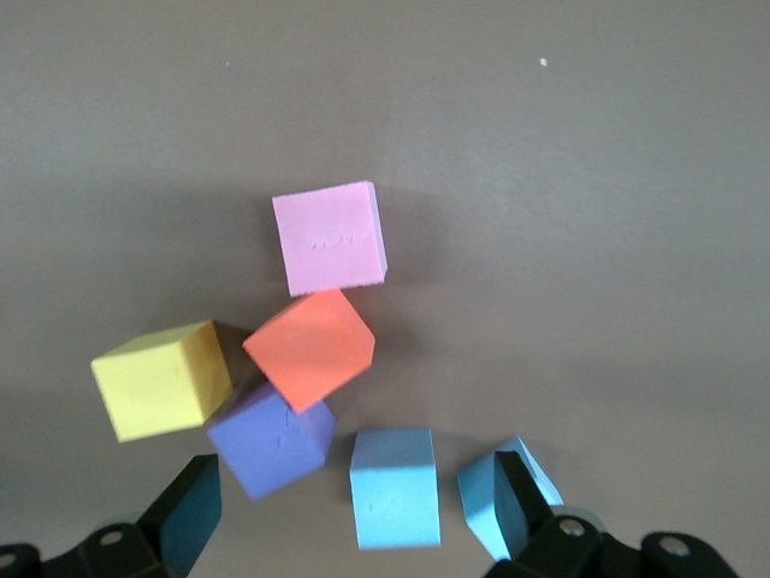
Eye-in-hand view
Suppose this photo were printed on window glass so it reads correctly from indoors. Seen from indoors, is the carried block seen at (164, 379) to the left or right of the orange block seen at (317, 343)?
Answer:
Left
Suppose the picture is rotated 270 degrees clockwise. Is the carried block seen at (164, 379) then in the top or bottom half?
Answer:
Bottom
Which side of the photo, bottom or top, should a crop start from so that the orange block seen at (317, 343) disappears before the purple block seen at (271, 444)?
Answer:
Top
